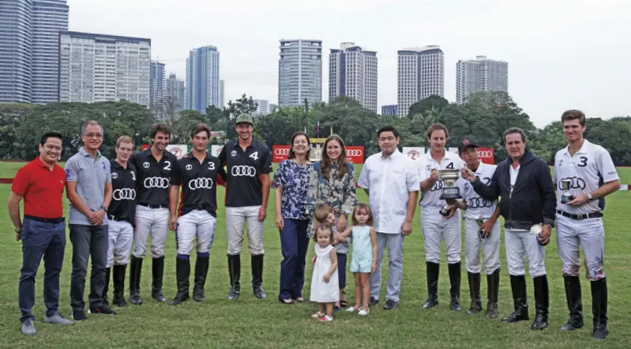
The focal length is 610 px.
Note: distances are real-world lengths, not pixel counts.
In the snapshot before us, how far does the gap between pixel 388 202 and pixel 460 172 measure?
34.6 inches

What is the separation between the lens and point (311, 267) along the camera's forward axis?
31.4 ft

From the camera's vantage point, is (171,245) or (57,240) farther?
(171,245)

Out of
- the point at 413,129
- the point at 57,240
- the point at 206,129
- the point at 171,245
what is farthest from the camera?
the point at 413,129

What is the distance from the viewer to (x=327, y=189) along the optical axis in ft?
22.0

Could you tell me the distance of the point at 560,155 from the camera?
5996mm

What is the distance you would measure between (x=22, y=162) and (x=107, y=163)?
57.9 metres

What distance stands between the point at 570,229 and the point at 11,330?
5312mm

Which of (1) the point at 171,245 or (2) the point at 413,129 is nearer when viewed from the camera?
(1) the point at 171,245

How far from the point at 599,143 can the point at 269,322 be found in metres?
59.2

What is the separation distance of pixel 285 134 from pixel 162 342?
2547 inches

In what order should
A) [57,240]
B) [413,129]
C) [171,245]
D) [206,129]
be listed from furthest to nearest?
1. [413,129]
2. [171,245]
3. [206,129]
4. [57,240]

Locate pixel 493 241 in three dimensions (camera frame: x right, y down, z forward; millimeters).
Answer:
(1910, 717, 6566)

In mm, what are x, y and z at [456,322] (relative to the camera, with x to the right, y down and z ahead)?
(1420, 1487, 6176)

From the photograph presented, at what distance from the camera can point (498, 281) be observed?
21.8ft

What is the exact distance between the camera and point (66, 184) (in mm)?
6086

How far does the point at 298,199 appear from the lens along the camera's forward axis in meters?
6.98

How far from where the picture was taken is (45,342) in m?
5.35

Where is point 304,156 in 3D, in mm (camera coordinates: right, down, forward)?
(-125, -203, 7078)

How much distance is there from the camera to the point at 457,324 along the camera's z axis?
6.09 meters

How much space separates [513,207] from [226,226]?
10.9 feet

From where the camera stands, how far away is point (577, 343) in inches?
213
